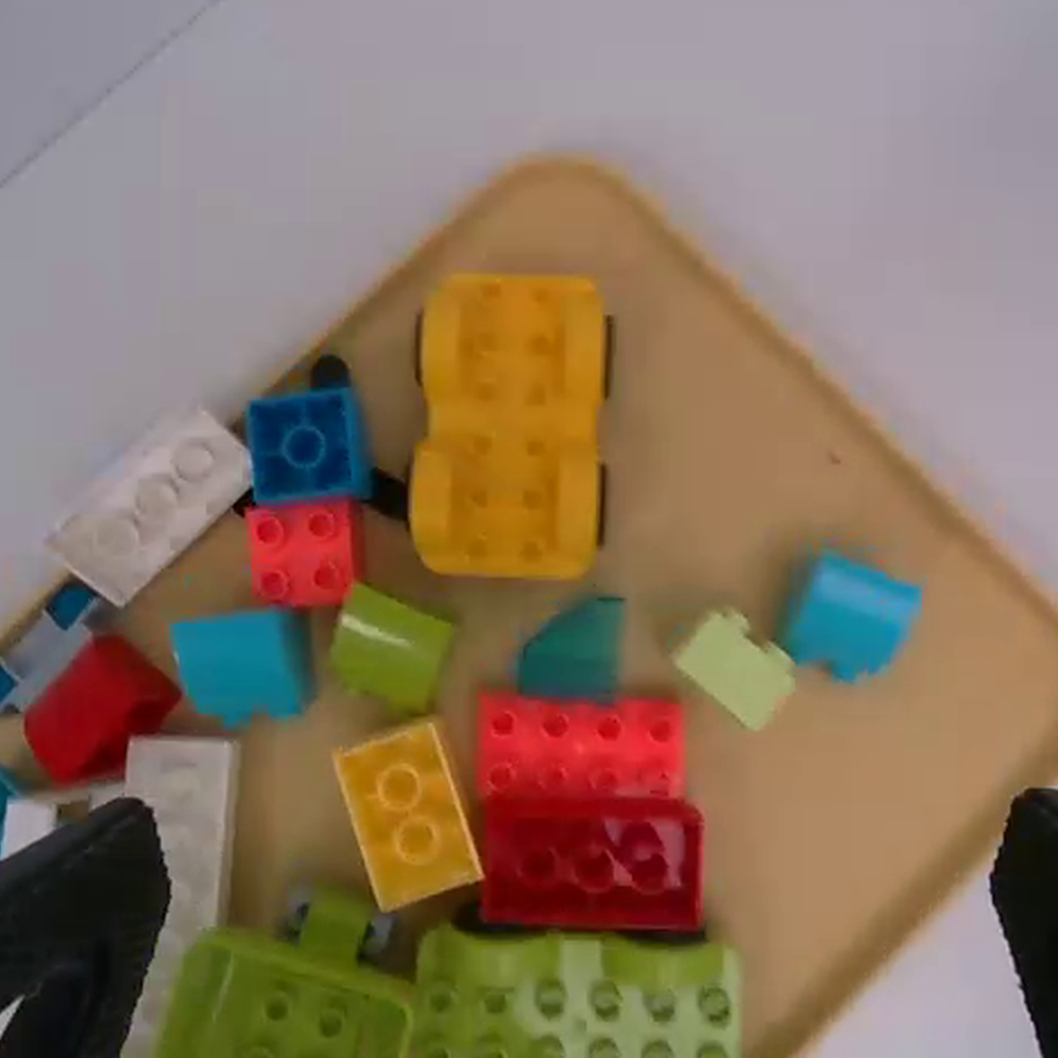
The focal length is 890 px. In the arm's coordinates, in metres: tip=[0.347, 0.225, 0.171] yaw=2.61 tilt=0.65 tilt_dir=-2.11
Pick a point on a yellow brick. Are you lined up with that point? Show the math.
Yellow brick: pixel (406, 809)
Where the gripper would land, going straight down: (579, 745)
Error right in the picture ≈ -0.052 m
Error up in the picture ≈ -0.019 m
Picture right, in the arm's axes = (cos(yaw), sin(yaw)) = (cos(2.61), sin(2.61)) = (-0.862, 0.507)
Picture up, in the arm's axes = (-sin(yaw), cos(yaw)) = (-0.507, -0.862)
Move = error right · picture right + error up · picture up = -0.052 · (-0.862, 0.507) + (-0.019) · (-0.507, -0.862) = (0.054, -0.010) m
Goal = tip + move = (0.347, 0.225) + (0.054, -0.010) = (0.401, 0.215) m
Distance to move = √(0.054² + (-0.010)²) = 0.055 m
Lined up (within 0.02 m)? 0.055 ≥ 0.02, so no
